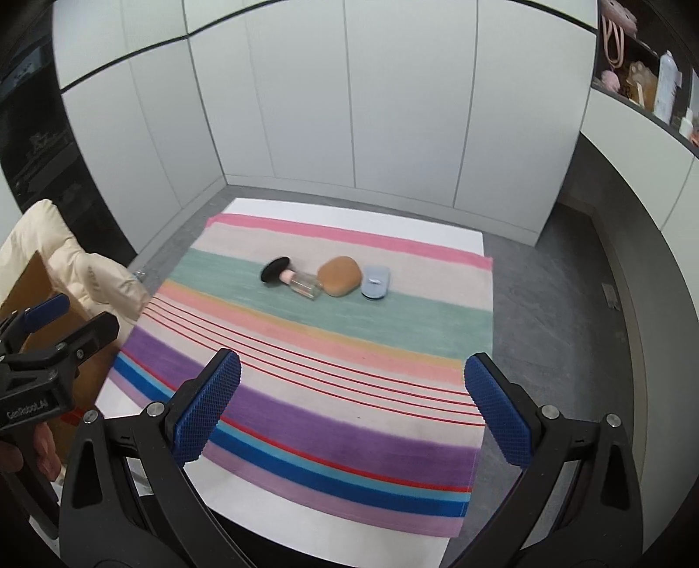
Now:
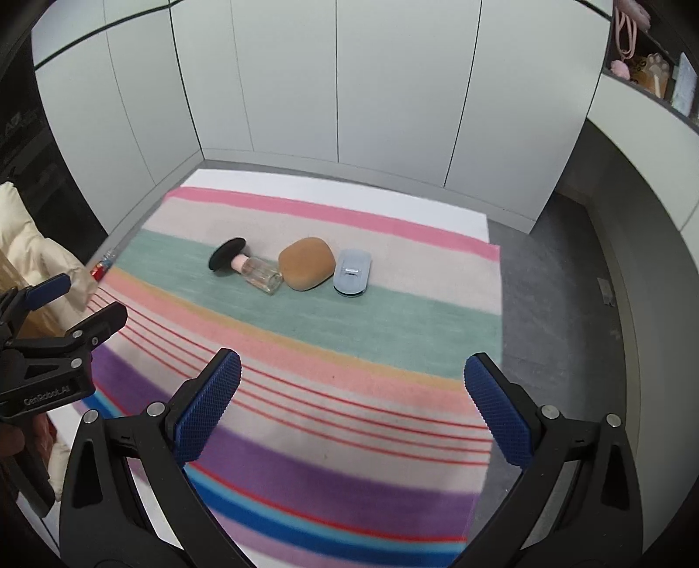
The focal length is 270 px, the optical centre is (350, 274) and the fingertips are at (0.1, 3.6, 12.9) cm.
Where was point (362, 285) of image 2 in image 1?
[383, 291]
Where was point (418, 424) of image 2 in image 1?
[428, 392]
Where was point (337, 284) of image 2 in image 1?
[364, 291]
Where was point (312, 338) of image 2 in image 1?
[346, 331]
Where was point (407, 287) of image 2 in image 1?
[419, 292]
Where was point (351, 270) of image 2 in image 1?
[374, 280]
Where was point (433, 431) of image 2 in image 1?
[440, 397]
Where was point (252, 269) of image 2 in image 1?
[298, 281]
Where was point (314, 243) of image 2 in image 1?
[345, 260]
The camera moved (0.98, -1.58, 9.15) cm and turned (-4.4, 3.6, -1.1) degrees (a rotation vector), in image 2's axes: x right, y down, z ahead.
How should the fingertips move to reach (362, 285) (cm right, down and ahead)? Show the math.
Same point in image 1: (383, 291)
Lens distortion: small
Corrected for the turn = (383, 291) rotated by (4.4, -3.6, 1.1) degrees = (366, 271)
Disparity in y = 271 - 285 = -14 px
Pixels from centre = 271 - 274 = -3 px
Depth = (focal length * move down - pixels from centre * move ahead) / disparity = (270 * (-1.58) - (-3) * 9.15) / (-14) = (-426.6 - (-27.45)) / (-14) = -399.15 / (-14) = 28.5 cm
Right of the camera = (x - centre x) * depth / focal length = (362 - 350) * 28.5 / 270 = 1.3 cm
Down from the camera = (y - centre y) * depth / focal length = (285 - 274) * 28.5 / 270 = 1.2 cm
Offset = (right, down, depth) - fingertips = (1.3, 1.2, 28.5) - (0.1, 3.6, 12.9) = (1.2, -2.4, 15.6) cm
Between the fingers? no
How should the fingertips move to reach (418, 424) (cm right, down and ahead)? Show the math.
Same point in image 1: (428, 392)
Lens distortion: too large to triangulate
Estimated depth ~ 20.7 cm
Right of the camera ~ 6.1 cm
Down from the camera ~ 13.3 cm
Offset = (right, down, depth) - fingertips = (6.1, 13.3, 20.7) - (0.1, 3.6, 12.9) = (6.0, 9.7, 7.8) cm
Between the fingers? no
